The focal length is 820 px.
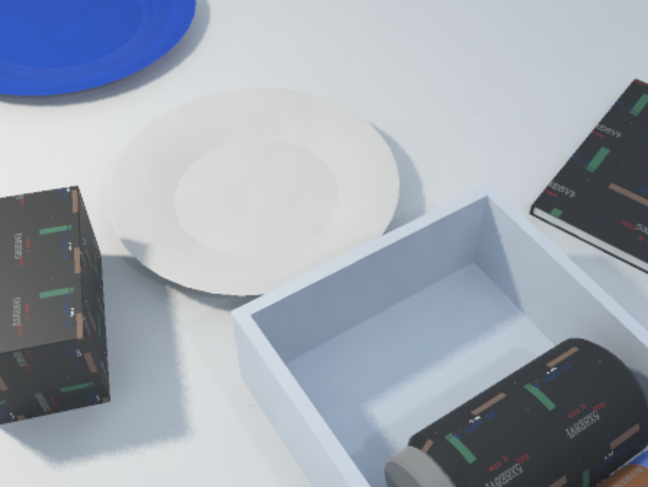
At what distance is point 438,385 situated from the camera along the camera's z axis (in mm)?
538

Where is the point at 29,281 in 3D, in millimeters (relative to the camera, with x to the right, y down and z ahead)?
(-179, 23, 508)

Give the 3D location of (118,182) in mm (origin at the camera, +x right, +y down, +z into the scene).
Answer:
(-159, -47, 640)

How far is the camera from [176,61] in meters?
0.769

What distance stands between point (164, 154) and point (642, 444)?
420 mm

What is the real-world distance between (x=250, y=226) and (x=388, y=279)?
0.132m

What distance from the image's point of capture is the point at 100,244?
624 mm

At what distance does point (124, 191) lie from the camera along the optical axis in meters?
0.636

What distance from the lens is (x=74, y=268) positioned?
20.24 inches

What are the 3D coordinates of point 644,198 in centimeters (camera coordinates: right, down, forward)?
(25.4, -3.6, 63.5)

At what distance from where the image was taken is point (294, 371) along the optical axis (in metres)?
0.546

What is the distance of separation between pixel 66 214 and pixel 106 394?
12.0 centimetres

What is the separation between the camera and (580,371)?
45.5 centimetres

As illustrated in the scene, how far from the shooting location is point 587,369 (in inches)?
17.93

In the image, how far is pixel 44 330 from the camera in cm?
48.4
